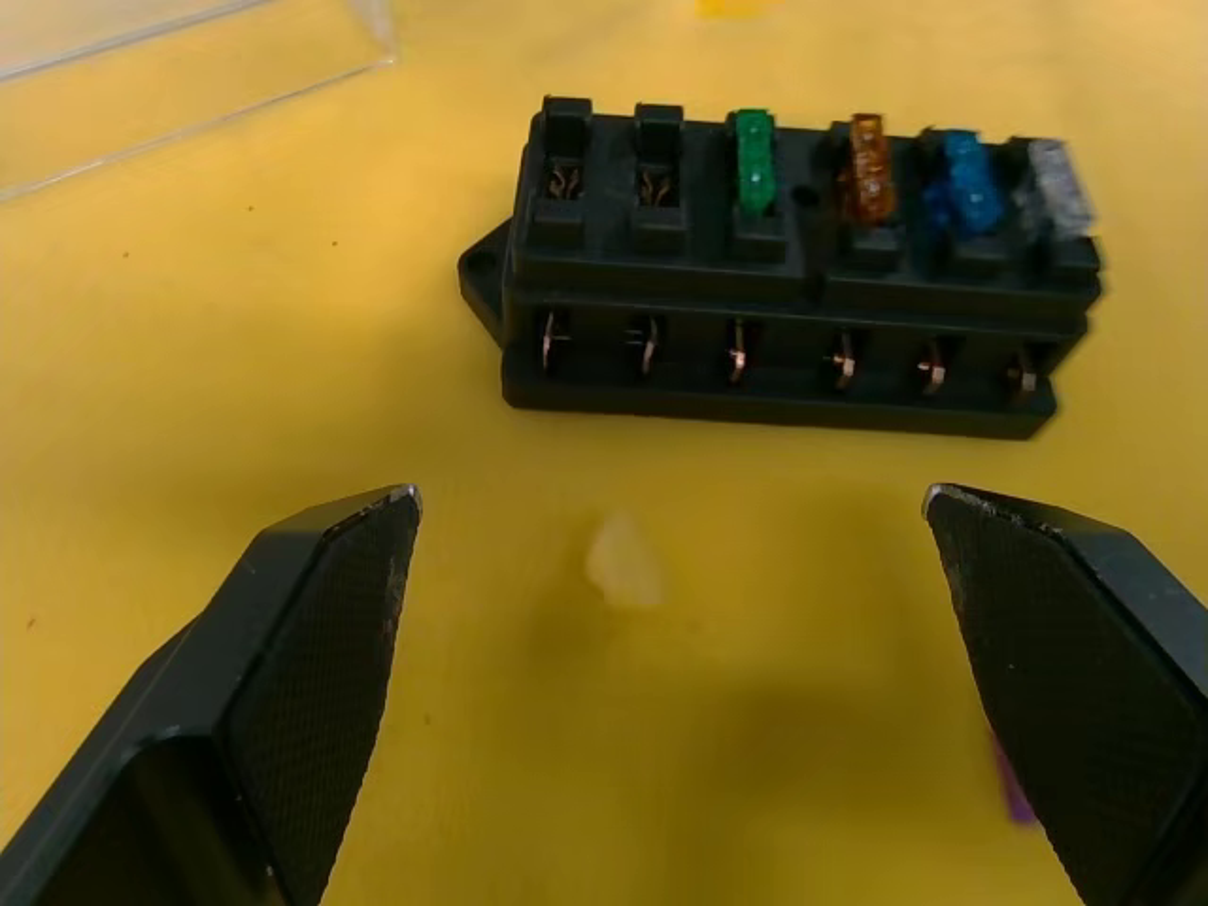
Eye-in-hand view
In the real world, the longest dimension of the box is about 10.1cm.
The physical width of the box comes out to 5.0cm.
